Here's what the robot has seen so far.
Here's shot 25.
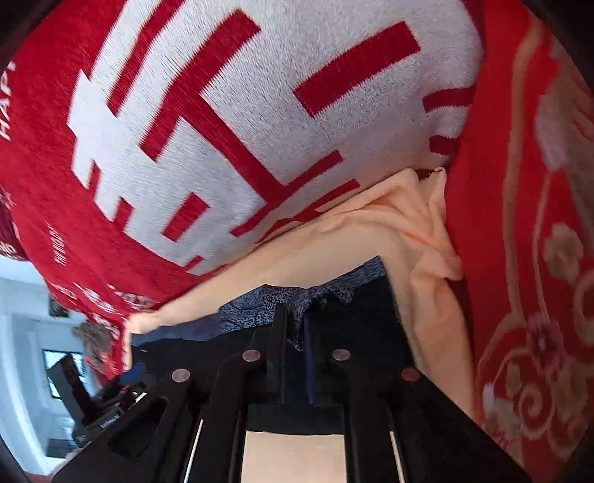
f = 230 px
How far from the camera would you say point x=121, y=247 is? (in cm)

roughly 23.5cm

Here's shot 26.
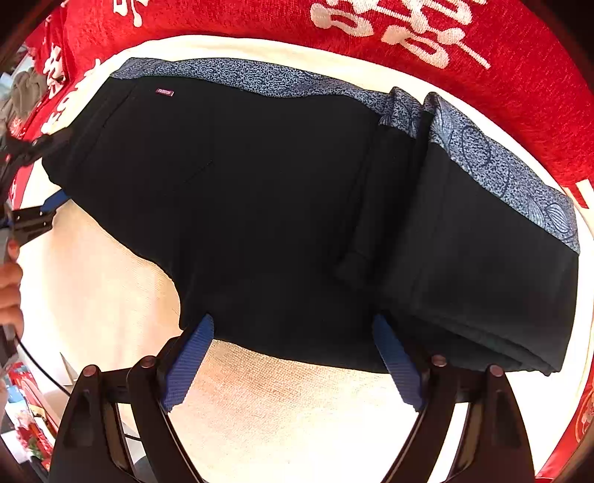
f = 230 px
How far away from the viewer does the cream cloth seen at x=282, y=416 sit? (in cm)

roughly 14.0cm

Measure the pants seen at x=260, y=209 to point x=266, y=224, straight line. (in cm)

roughly 1.3cm

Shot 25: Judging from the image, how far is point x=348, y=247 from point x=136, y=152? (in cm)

roughly 20.9cm

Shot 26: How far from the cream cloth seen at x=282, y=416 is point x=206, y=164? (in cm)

roughly 21.6cm

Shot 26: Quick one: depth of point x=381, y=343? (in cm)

roughly 10.7cm

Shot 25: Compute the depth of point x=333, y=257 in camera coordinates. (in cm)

roughly 23.0cm

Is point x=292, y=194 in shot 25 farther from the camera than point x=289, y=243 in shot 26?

yes

